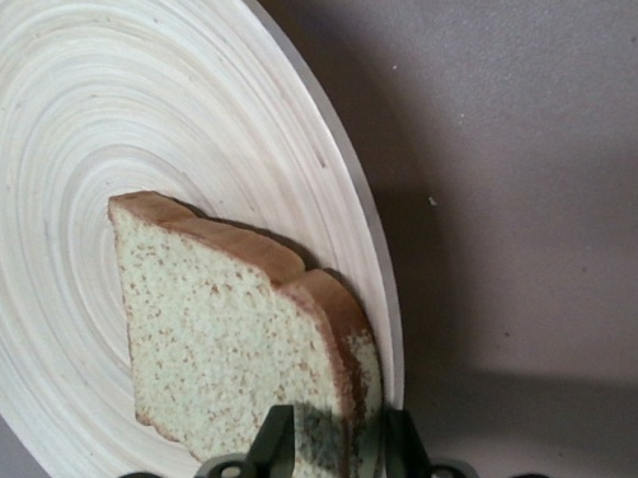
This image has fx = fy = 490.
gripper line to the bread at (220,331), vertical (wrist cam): up by 3.2cm
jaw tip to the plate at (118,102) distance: 17.1cm
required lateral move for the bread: left
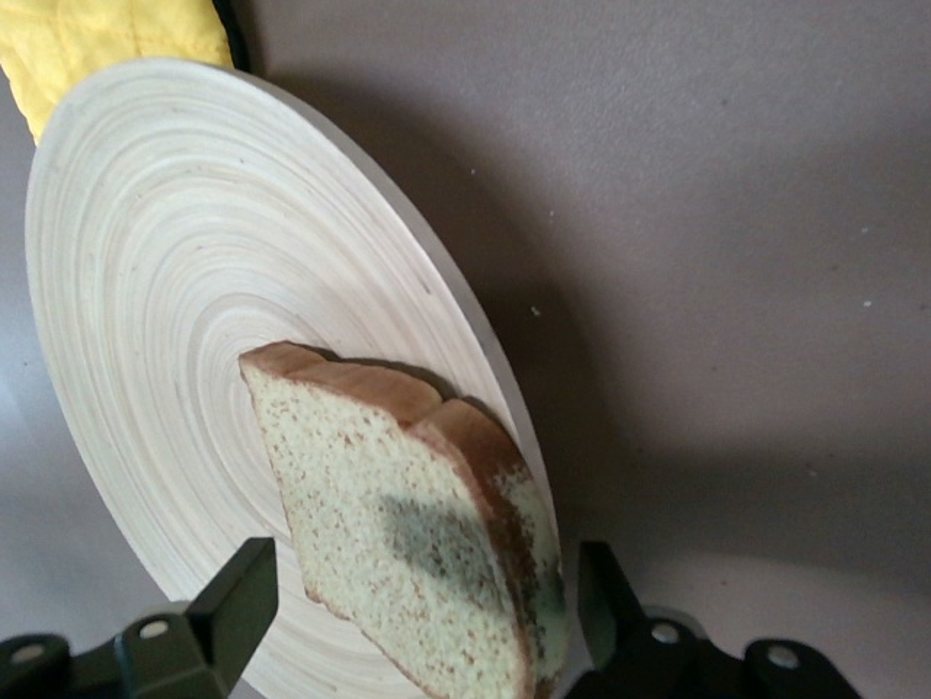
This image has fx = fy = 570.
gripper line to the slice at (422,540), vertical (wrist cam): up by 0.6cm
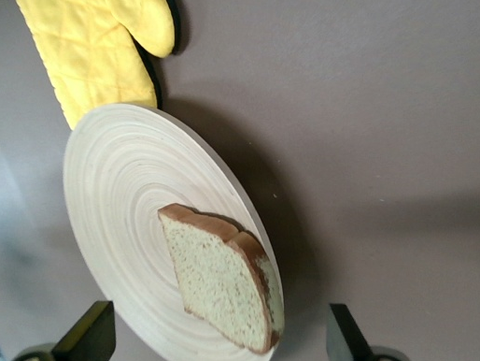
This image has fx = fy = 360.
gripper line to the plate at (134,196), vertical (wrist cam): up by 1.1cm
